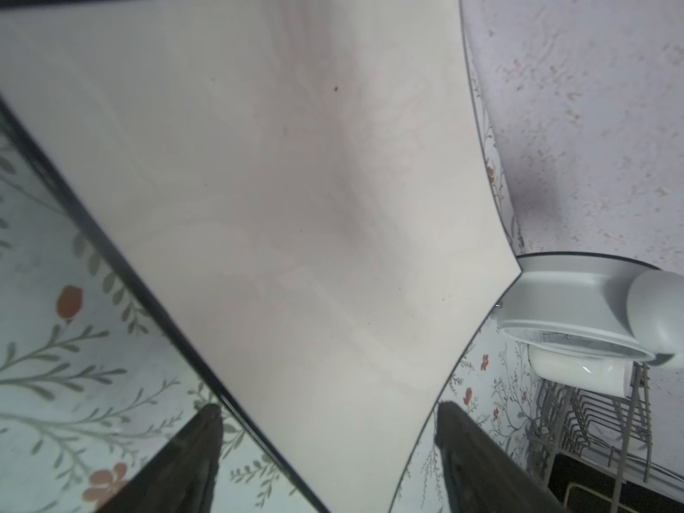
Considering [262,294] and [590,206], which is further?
[590,206]

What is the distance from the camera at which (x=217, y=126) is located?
0.342 ft

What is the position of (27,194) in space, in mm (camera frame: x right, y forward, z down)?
(-88, 79, -16)

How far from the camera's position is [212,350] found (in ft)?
0.367

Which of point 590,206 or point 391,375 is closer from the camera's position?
point 391,375

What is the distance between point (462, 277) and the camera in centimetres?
21.0

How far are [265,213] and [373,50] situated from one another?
3.61 inches

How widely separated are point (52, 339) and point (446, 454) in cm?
12.1

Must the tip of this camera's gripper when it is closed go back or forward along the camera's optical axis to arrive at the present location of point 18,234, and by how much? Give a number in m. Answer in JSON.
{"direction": "back", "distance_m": 0.018}

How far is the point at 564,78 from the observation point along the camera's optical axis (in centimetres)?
24.6

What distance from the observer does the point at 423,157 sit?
0.168 m

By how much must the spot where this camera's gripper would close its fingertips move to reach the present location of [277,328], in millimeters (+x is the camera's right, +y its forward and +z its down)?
(-28, 32, -20)

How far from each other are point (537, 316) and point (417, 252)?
0.111 meters

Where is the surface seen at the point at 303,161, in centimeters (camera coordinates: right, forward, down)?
(-1.7, 12.4, -3.8)

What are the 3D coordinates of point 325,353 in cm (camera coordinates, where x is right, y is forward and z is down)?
(-0.8, 14.1, 4.5)

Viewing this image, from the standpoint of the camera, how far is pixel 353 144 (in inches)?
5.39

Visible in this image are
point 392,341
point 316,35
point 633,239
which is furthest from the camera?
point 633,239

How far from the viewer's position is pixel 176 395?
10.5cm

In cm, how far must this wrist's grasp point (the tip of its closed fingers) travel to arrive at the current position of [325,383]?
5.0

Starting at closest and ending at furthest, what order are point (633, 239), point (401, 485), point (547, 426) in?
point (401, 485) < point (633, 239) < point (547, 426)

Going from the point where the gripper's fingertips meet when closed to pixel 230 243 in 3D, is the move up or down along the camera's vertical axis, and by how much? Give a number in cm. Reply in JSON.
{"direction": "up", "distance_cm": 5.5}

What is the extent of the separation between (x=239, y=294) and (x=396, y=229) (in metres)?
0.088

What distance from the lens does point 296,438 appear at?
138 mm

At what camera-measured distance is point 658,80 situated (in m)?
0.217

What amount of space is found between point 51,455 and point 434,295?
0.600 feet

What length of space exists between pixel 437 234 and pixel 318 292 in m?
0.092

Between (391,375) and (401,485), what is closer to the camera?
(391,375)
